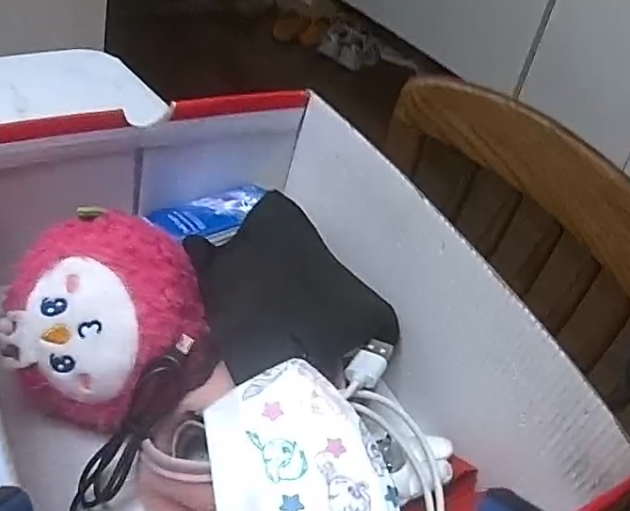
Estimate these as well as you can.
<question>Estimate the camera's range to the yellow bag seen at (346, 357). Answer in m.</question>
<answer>No yellow bag visible.</answer>
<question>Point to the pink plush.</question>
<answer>(105, 331)</answer>
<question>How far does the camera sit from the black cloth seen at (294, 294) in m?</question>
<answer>0.299 metres.</answer>
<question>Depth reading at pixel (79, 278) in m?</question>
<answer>0.282 metres.</answer>
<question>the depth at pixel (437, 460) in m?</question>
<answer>0.303 metres.</answer>
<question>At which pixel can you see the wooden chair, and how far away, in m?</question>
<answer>(557, 218), 0.609 metres</answer>
